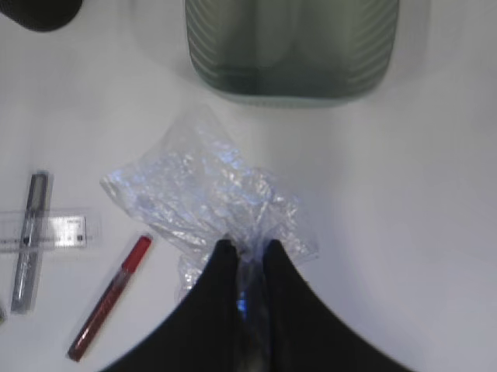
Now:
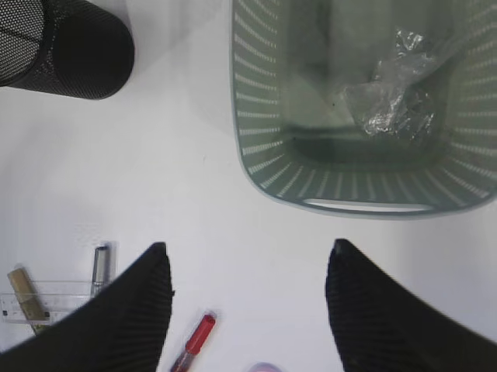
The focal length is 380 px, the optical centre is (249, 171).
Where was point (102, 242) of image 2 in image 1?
[38, 171]
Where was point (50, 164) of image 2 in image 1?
out of view
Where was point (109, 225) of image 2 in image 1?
[45, 156]
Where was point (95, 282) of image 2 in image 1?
[30, 208]
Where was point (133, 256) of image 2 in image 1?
[70, 185]
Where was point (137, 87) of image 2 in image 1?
[84, 26]
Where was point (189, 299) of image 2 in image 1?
[125, 224]
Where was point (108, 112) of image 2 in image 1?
[52, 48]
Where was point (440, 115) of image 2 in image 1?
[341, 59]
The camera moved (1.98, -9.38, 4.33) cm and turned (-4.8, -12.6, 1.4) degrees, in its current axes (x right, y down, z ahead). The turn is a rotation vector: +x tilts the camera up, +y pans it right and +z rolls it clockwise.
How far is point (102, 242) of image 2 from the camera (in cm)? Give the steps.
Same point in image 1: (38, 171)
Lens distortion: small
Without the rotation = (38, 171) rotated by (4.8, 12.6, -1.4) degrees = (136, 144)
Parallax in y = 144 - 242 = -98 px
Pixels from centre = 144 - 171 = -27 px
Depth = (focal length * move down - pixels from centre * move ahead) / parallax = (380 * (-9.38) - (-27) * 4.33) / (-98) = (-3564.4 - (-116.91)) / (-98) = -3447.49 / (-98) = 35.2 cm
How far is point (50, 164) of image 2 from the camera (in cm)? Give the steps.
Same point in image 1: out of view, so can't triangulate
Depth ≈ 36.8 cm
